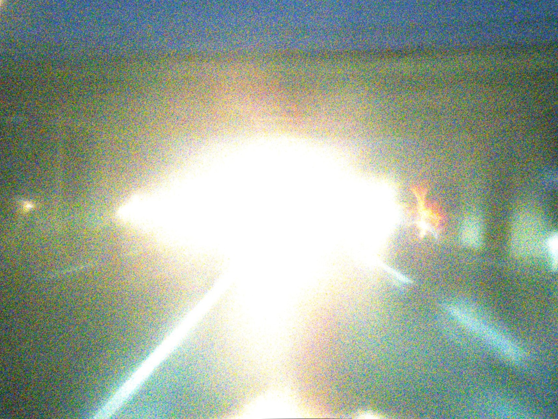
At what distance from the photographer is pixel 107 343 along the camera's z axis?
6.65 metres

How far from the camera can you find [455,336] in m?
6.70

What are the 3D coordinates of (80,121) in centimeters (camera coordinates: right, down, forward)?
(-955, -404, 2763)

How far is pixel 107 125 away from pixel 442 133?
17.1m

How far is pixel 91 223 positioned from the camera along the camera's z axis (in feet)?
110

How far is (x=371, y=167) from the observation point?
5733cm

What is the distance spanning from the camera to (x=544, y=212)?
1574 cm

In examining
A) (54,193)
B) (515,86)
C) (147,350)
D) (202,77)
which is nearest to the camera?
(147,350)

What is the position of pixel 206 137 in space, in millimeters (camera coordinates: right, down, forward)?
(-4277, -4074, 33573)

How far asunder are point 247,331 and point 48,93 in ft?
69.4

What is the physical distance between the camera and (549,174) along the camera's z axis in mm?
15623

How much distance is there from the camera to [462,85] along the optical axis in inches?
756

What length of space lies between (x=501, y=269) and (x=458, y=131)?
480 inches

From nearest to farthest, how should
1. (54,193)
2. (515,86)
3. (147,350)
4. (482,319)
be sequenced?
(147,350), (482,319), (515,86), (54,193)

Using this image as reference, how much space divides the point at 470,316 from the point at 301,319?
2.49 m

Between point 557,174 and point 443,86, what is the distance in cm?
549

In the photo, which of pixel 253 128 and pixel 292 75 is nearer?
pixel 292 75

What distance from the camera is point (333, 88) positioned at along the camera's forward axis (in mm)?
20696

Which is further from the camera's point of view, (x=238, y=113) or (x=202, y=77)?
(x=238, y=113)

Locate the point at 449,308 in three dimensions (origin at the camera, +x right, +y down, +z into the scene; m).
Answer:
(2.66, 1.46, 8.68)

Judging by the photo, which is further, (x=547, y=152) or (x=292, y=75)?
(x=292, y=75)

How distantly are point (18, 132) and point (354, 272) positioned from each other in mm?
35369

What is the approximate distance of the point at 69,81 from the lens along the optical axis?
2313 cm
